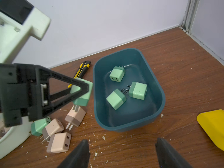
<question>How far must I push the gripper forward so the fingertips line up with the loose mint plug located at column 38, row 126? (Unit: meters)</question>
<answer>0.163 meters</answer>
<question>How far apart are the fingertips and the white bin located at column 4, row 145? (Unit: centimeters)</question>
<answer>37.1 centimeters</answer>
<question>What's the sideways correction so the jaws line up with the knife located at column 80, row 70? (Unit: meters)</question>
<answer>left by 0.181 meters</answer>
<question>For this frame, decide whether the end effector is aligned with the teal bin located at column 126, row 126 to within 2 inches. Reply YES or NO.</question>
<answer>NO</answer>
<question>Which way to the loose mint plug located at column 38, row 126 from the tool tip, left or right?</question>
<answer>left</answer>
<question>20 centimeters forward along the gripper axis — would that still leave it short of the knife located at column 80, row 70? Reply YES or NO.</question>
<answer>YES</answer>
